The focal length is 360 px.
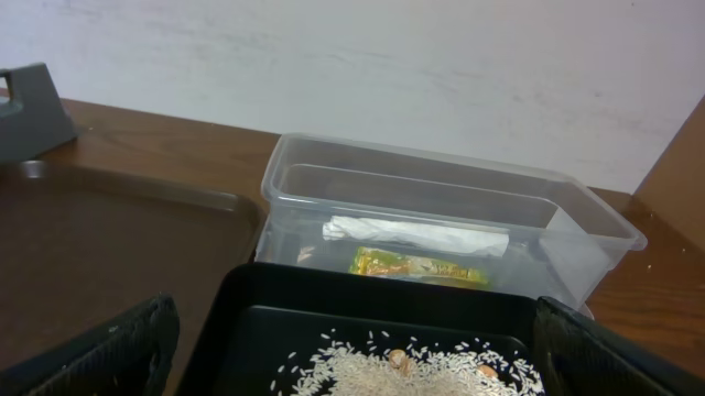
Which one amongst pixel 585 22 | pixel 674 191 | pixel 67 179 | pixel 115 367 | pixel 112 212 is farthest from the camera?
pixel 674 191

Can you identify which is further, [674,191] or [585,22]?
[674,191]

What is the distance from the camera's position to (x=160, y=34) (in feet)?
1.768

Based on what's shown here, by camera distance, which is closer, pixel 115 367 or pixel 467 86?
pixel 115 367

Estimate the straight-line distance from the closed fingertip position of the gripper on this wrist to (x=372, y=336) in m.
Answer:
0.213

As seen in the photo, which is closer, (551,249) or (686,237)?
(551,249)

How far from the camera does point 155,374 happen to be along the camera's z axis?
0.086 meters

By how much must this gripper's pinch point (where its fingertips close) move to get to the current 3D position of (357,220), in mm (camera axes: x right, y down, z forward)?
(6, -17, 175)

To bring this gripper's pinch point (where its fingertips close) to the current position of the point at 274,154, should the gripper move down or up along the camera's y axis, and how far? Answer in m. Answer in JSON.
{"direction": "up", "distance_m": 0.072}

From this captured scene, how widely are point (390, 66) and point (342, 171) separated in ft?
0.857

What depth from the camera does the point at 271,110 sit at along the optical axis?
59.5 cm

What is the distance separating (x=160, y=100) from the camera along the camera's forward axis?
59.0 centimetres

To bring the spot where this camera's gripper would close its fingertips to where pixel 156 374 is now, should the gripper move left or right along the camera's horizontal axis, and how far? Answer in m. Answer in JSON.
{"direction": "left", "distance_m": 0.047}

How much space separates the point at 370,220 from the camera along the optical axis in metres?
0.270

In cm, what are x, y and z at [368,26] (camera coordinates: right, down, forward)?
(2.9, -25.2, 52.8)

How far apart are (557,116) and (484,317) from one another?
1.432 ft

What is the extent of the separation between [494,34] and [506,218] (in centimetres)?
29.3

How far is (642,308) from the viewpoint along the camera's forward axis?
0.387 metres

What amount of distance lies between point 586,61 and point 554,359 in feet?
2.011

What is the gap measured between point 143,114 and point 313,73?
292 millimetres

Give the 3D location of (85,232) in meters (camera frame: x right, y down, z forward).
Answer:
(-0.248, 0.034, 0.332)

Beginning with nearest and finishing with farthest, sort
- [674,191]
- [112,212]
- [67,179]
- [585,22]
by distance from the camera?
[112,212] < [67,179] < [585,22] < [674,191]

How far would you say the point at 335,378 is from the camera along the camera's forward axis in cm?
25.3

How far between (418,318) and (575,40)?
0.496 m

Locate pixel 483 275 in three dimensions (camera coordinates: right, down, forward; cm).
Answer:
(11.9, 7.1, 31.7)

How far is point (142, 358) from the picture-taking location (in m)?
0.081

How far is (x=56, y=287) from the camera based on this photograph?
0.277 metres
